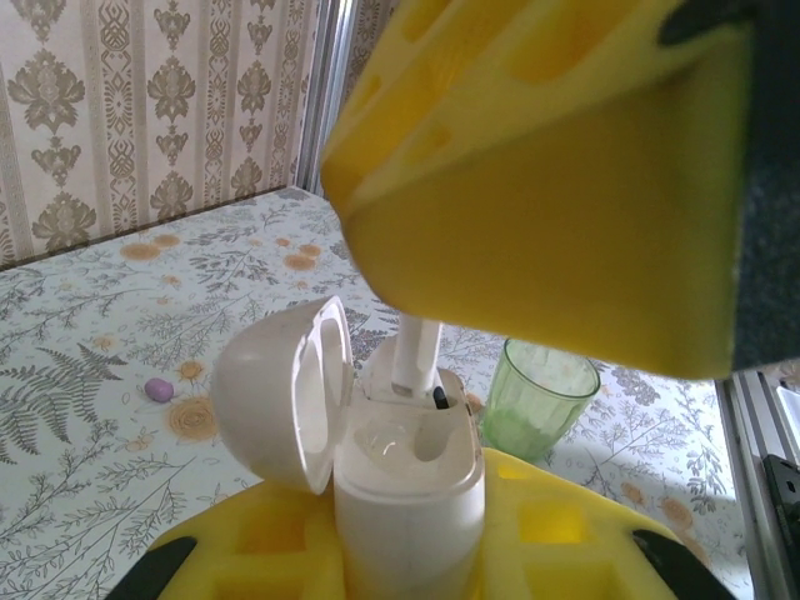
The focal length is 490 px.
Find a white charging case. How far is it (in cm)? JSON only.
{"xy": [406, 488], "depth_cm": 5.8}
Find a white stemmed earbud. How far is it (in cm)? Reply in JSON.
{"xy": [418, 354], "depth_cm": 7.7}
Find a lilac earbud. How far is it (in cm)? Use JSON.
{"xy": [159, 389], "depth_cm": 37.9}
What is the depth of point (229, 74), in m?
0.64
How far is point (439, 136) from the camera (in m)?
0.05
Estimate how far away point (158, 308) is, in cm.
47.8
